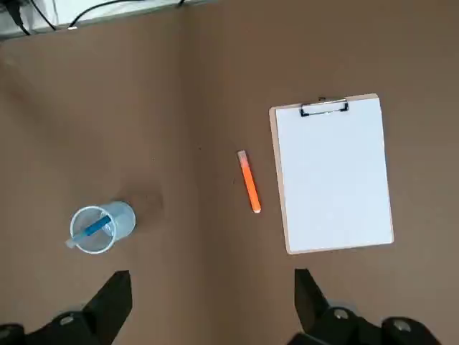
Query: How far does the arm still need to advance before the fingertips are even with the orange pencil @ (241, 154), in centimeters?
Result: 43.8 cm forward.
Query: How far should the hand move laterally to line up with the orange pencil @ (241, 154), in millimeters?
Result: Maybe 30 mm to the right.
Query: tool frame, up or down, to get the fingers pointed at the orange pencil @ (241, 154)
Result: It's up.
